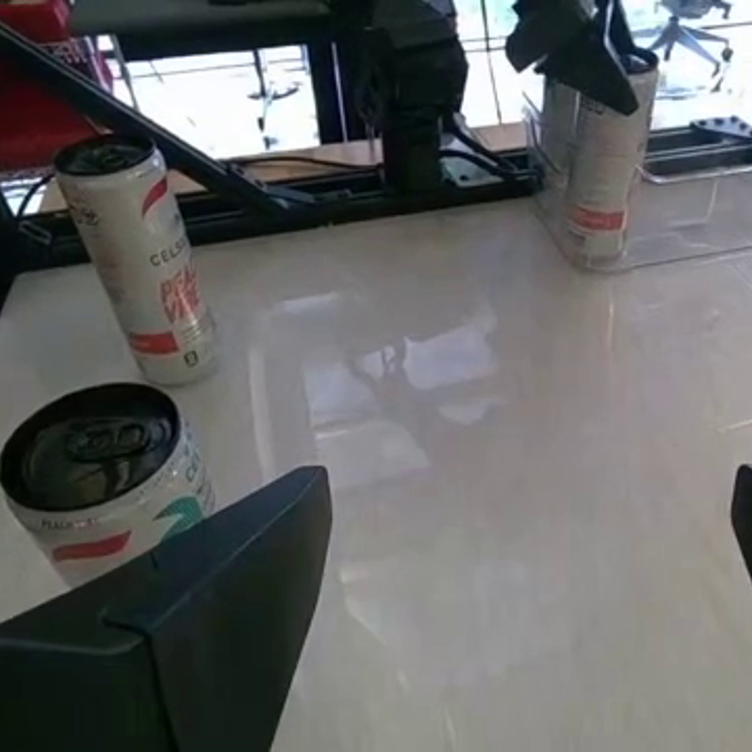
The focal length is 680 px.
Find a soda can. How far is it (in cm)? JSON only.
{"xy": [611, 145], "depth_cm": 50.8}
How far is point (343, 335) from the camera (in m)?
0.51
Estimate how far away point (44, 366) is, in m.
0.48
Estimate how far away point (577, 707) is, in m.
0.31
